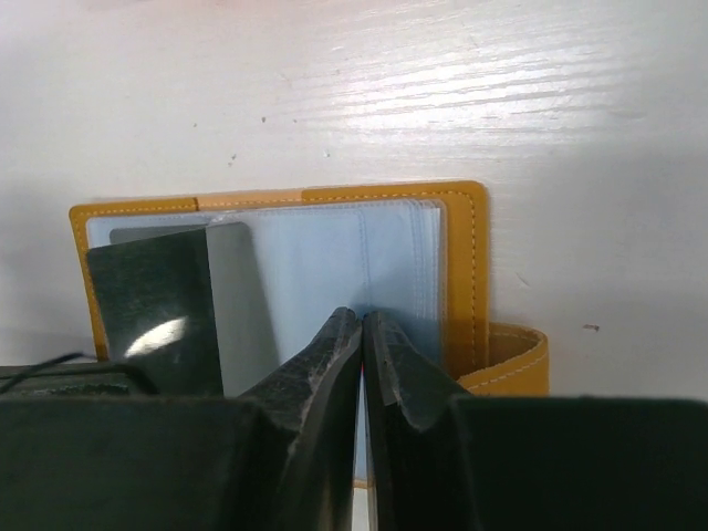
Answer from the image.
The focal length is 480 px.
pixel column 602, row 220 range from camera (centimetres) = 12.3
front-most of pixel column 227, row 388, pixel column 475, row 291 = pixel column 475, row 291
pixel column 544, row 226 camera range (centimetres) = 12.9
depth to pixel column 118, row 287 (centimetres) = 17.7
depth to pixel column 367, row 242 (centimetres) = 14.5
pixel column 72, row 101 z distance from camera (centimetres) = 18.8
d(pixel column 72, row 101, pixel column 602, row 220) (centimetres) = 19.4
